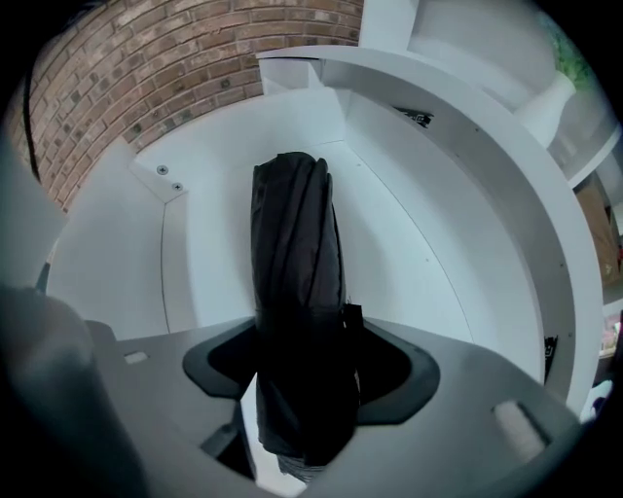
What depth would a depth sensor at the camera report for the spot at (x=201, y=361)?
It's about 1.8 inches away.
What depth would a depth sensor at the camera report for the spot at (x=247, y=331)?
It's about 3.1 inches away.
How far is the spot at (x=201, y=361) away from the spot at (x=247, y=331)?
I get 1.4 inches.
